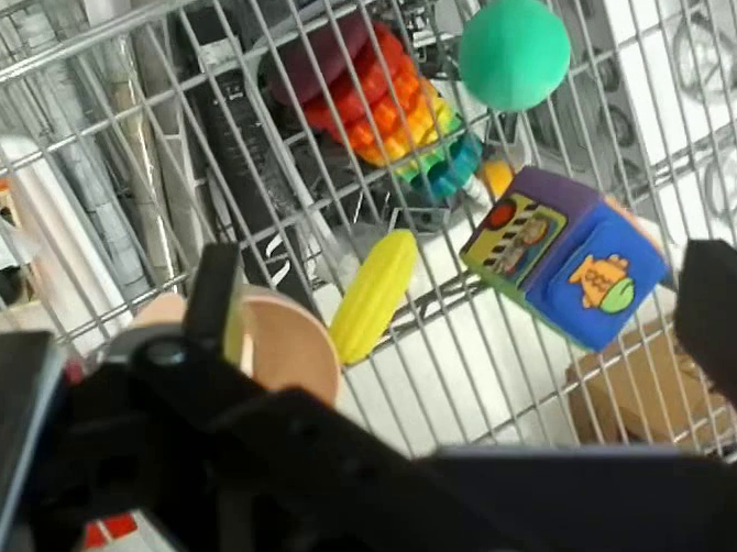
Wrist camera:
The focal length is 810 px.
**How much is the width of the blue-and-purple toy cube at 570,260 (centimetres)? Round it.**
8 cm

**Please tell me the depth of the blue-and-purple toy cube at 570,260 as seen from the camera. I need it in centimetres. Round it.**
48 cm

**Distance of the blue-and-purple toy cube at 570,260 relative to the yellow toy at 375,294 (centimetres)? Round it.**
12 cm

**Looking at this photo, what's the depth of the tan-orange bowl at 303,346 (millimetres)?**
474 mm

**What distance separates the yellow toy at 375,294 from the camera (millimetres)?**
495 mm

